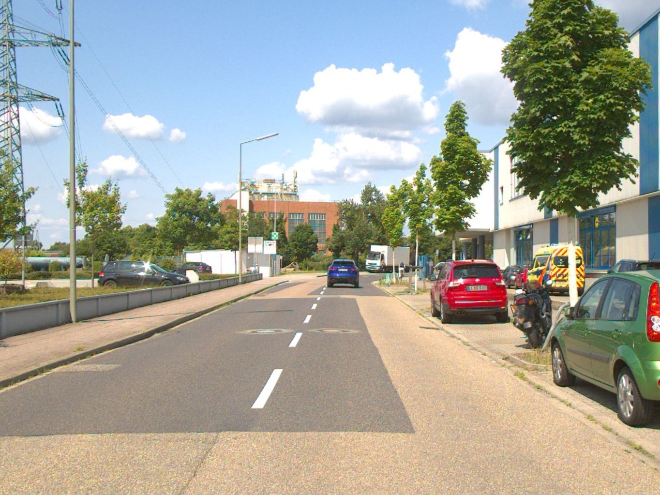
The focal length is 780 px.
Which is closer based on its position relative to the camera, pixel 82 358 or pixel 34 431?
pixel 34 431

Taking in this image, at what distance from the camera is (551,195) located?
12.3m

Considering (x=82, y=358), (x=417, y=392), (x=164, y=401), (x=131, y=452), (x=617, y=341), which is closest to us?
(x=131, y=452)

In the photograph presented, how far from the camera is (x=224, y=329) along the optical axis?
63.3 ft

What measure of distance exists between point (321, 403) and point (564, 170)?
6.54 m

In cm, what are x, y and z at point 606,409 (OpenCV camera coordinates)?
(309, 172, 861)

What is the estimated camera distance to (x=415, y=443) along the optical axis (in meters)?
6.68

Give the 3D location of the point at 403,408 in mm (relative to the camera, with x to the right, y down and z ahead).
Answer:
(799, 1654, 8383)

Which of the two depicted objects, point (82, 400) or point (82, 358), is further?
point (82, 358)

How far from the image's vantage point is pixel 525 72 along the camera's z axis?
39.7 feet

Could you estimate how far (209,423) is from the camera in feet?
25.4

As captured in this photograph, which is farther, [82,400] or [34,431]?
[82,400]

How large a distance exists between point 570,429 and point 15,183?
19.4 metres

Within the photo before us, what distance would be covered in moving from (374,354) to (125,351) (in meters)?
4.73

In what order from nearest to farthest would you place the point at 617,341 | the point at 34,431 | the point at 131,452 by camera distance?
the point at 131,452 → the point at 34,431 → the point at 617,341

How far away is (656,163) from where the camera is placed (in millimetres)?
29540

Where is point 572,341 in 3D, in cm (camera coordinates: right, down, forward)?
(306, 114, 973)

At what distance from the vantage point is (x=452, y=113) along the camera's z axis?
85.6ft

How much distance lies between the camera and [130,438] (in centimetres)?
707

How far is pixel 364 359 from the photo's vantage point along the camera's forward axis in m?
12.8

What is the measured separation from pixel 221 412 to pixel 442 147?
18.6 m

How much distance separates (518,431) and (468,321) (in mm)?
14812

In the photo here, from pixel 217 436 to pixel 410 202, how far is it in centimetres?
3283
